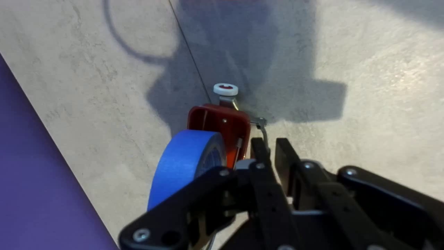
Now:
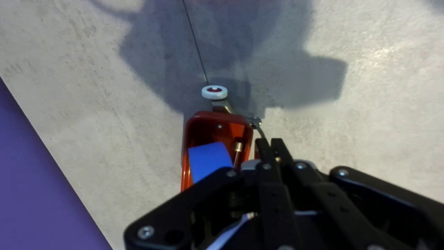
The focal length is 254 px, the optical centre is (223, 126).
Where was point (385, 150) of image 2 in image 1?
[391, 155]
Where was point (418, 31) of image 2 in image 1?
[395, 38]
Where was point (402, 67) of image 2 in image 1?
[389, 72]
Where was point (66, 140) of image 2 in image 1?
[95, 174]
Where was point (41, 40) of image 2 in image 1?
[74, 88]
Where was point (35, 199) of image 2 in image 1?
[69, 232]
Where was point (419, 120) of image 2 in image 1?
[419, 121]
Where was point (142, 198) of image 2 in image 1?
hidden
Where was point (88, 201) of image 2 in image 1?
[115, 233]
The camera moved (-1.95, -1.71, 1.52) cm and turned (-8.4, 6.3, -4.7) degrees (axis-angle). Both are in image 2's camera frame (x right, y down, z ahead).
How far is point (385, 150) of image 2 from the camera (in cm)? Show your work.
In image 1: (391, 155)
Lens distortion: small
With the camera's turn undone = (391, 155) rotated by (8.4, -6.3, 4.7) degrees = (351, 129)
Parallax in x = 351 − 385 = -34 px
Pixels from centre = 351 − 223 = 128 px
Depth = (focal length × move right − pixels from centre × move ahead) ÷ parallax = (254 × (-1.95) − 128 × 1.52) ÷ (-34) = (-495.3 − 194.56) ÷ (-34) = -689.86 ÷ (-34) = 20.3 cm
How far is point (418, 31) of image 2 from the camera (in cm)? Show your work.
In image 1: (395, 38)
Lens distortion: small
With the camera's turn undone = (395, 38) rotated by (8.4, -6.3, 4.7) degrees = (373, 15)
Parallax in x = 373 − 418 = -45 px
Pixels from centre = 373 − 223 = 150 px
Depth = (focal length × move right − pixels from centre × move ahead) ÷ parallax = (254 × (-1.95) − 150 × 1.52) ÷ (-45) = (-495.3 − 228) ÷ (-45) = -723.3 ÷ (-45) = 16.1 cm
